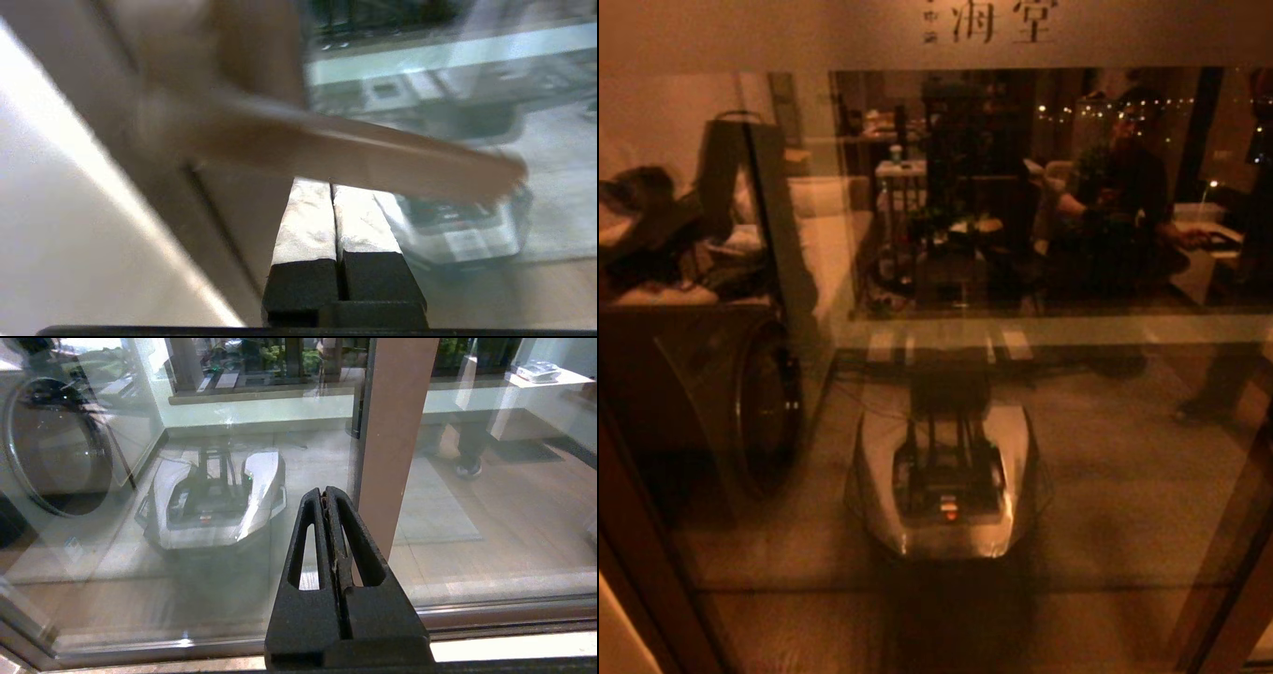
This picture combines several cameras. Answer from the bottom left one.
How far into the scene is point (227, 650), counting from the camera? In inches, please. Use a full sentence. From the viewpoint of this photo, point (227, 650) is 36.9 inches away.
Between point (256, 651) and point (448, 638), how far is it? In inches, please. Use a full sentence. Going straight from point (448, 638) to point (256, 651) covers 24.5 inches.
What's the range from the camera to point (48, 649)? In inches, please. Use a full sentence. Point (48, 649) has a depth from the camera of 37.0 inches.
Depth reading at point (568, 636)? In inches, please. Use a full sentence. Point (568, 636) is at a depth of 37.5 inches.
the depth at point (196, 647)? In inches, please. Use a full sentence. From the viewpoint of this photo, point (196, 647) is 36.8 inches away.
